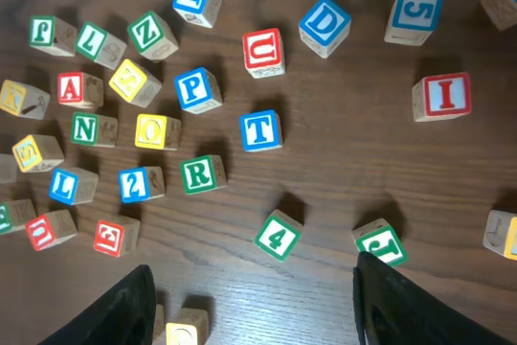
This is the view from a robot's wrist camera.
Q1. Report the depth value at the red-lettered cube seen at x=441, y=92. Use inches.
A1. 8.8 in.

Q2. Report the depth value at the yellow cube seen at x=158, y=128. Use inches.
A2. 11.0 in.

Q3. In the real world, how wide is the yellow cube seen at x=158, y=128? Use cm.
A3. 4.0 cm.

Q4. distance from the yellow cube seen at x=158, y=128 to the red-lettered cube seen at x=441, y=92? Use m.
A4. 0.229 m.

